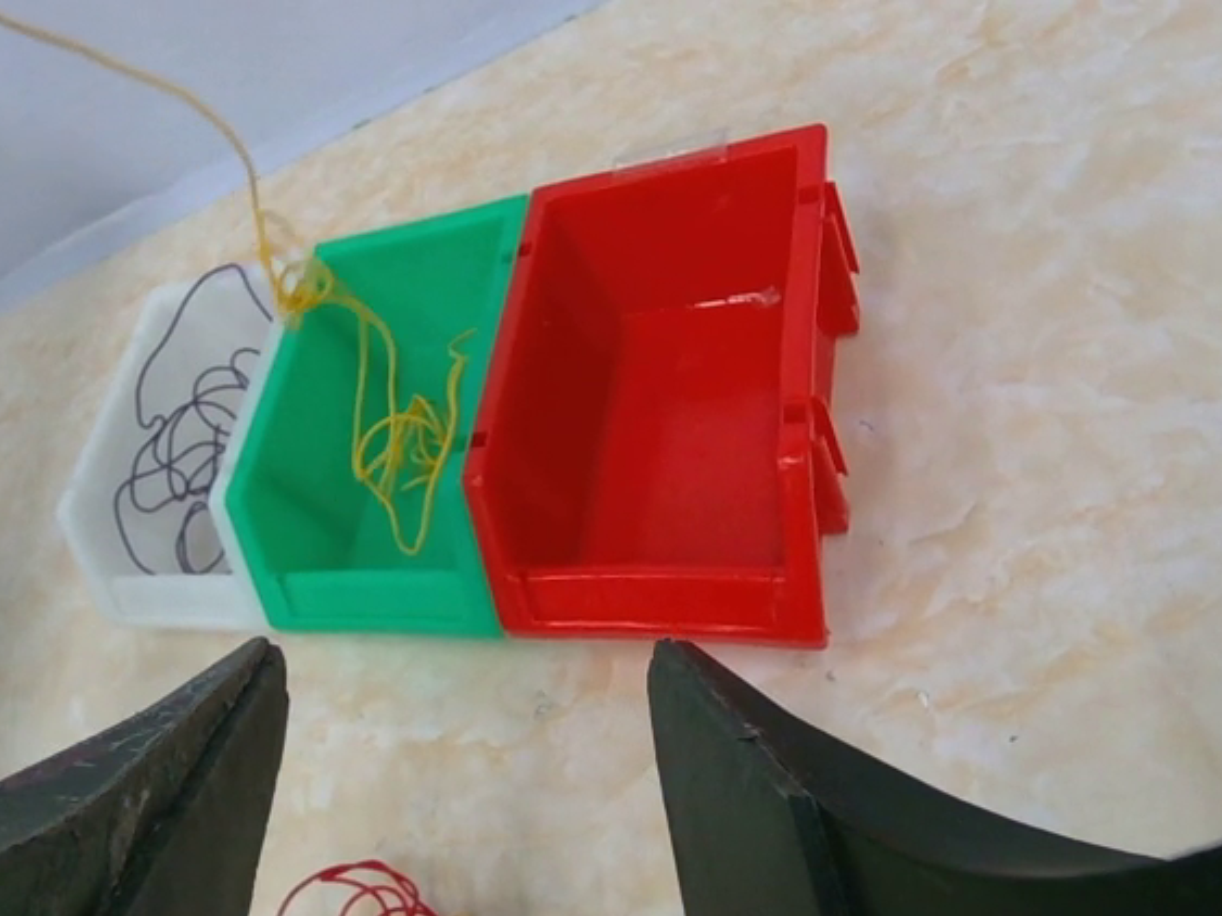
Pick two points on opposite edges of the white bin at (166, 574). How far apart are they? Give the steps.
True size ≈ 18.3 cm
Edges: (160, 626), (175, 286)
Size in the image = sqrt((175 - 160)^2 + (626 - 286)^2) = 340 px
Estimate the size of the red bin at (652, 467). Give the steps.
True size ≈ 18.0 cm
Edges: (652, 632), (671, 160)
Size in the image = sqrt((671 - 652)^2 + (632 - 160)^2) = 472 px
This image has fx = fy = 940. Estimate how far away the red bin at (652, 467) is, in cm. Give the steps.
Distance from the camera = focal length * true size / size in the image = 940 * 18.0 / 472 = 35.8 cm
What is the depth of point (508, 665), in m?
0.39
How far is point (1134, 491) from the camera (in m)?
0.30
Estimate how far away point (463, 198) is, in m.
0.55
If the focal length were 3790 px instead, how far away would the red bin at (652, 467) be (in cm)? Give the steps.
Distance from the camera = focal length * true size / size in the image = 3790 * 18.0 / 472 = 144.5 cm
